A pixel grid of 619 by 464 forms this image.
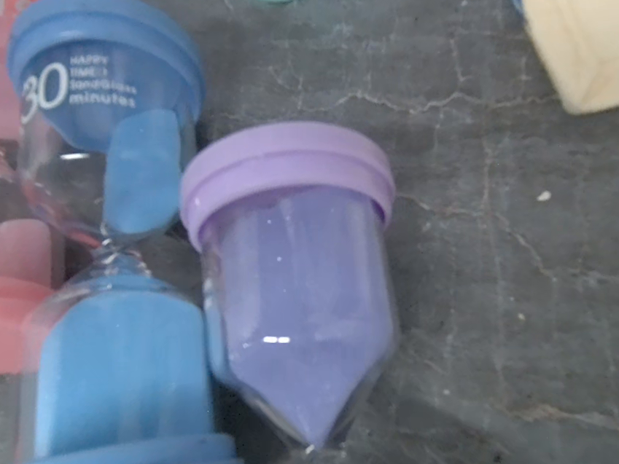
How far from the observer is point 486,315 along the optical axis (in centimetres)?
10.7

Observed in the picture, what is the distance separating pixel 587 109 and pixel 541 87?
14 mm

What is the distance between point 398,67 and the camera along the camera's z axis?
13.7 centimetres

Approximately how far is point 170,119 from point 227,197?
40 millimetres

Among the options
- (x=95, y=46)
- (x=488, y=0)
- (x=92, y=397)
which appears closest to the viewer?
(x=92, y=397)

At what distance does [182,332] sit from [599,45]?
0.378 ft

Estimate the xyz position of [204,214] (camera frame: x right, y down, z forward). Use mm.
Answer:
(-19, -3, 94)

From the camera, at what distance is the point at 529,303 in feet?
0.346

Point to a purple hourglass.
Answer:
(292, 270)

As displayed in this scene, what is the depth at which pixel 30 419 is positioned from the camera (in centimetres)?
9.2

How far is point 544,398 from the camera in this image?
0.098 meters

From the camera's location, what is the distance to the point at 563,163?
115 mm

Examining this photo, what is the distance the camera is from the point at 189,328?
99mm

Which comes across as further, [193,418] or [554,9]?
[554,9]

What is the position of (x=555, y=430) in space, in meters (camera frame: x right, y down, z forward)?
(0.051, 0.039, 0.095)

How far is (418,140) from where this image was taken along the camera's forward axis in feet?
0.418

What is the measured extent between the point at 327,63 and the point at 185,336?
0.084 metres

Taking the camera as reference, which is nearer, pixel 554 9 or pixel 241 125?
pixel 554 9
